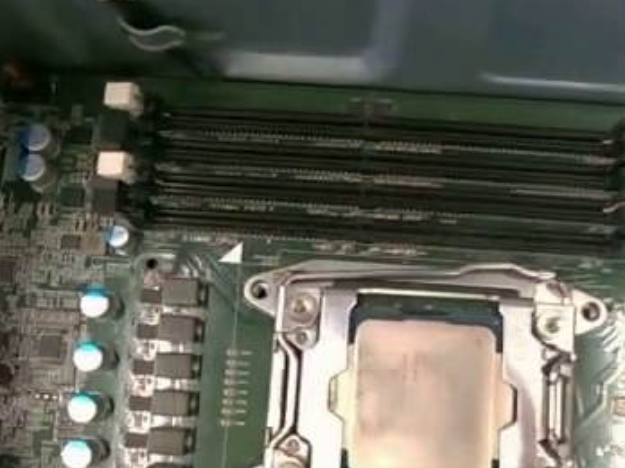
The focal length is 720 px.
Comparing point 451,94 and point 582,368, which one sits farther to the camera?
point 451,94

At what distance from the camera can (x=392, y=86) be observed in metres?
0.216

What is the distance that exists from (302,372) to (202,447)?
3.5 centimetres

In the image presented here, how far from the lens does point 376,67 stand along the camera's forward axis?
0.209 meters

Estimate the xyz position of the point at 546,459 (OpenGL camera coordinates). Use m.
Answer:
(0.063, -0.061, -0.185)

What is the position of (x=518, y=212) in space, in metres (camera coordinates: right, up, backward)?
(0.059, 0.006, -0.203)

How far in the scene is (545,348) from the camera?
19.2cm

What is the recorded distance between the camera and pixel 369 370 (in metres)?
0.190

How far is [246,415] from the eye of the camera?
19.6 cm

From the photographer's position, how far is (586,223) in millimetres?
203

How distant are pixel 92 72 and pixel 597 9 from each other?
144 millimetres

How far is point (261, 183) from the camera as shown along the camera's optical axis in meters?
0.207

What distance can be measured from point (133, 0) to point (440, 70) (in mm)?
85

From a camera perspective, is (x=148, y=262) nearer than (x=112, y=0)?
No

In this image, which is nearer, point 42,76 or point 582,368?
point 582,368

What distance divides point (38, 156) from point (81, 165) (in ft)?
0.041

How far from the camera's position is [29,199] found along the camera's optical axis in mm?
213
